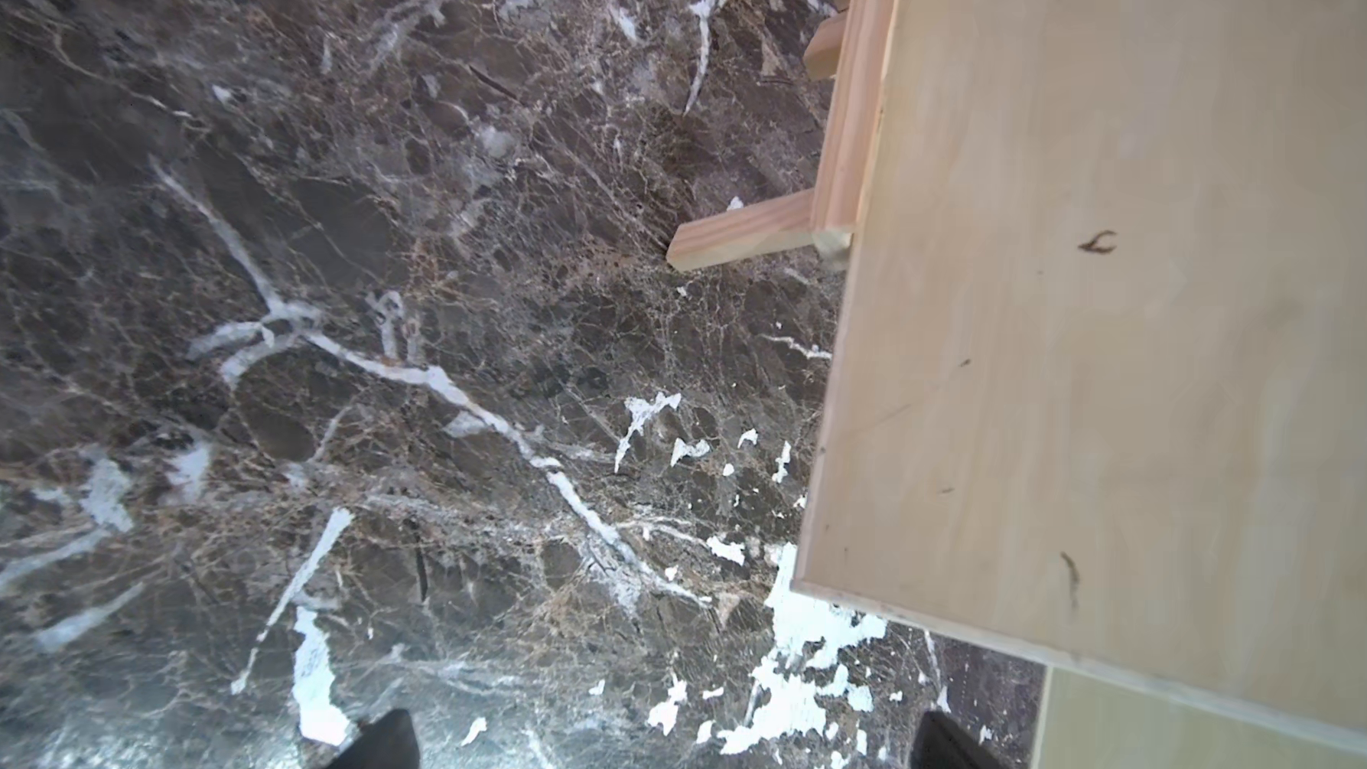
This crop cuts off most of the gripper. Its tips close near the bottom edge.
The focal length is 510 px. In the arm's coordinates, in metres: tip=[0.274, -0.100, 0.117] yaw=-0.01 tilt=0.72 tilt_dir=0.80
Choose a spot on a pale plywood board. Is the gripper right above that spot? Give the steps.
Pale plywood board: pixel (1146, 413)
Where the gripper would land: (507, 601)
Gap right in the image ≈ 0.098 m
Gap up in the image ≈ 0.058 m
Image right, in the arm's axes = (cos(yaw), sin(yaw)) = (cos(-0.01), sin(-0.01)) = (1.000, -0.010)
Image up, in the arm's axes = (-sin(yaw), cos(yaw)) = (0.010, 1.000)
Move = gap right × image right + gap up × image up = 0.098 × (1.000, -0.010) + 0.058 × (0.010, 1.000) = (0.099, 0.057) m
Goal = tip + move = (0.274, -0.100) + (0.099, 0.057) = (0.373, -0.043) m
Length of the move = √(0.099² + 0.057²) = 0.114 m
Lined up (within 0.02 m)? 0.114 ≥ 0.02, so no
